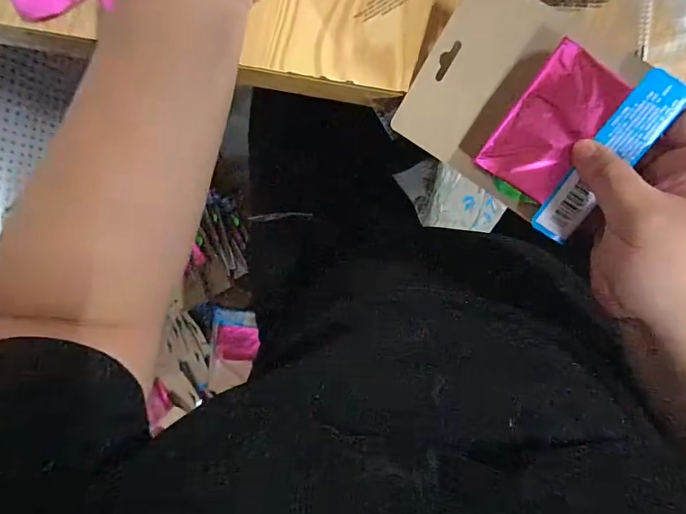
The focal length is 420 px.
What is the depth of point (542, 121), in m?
0.265
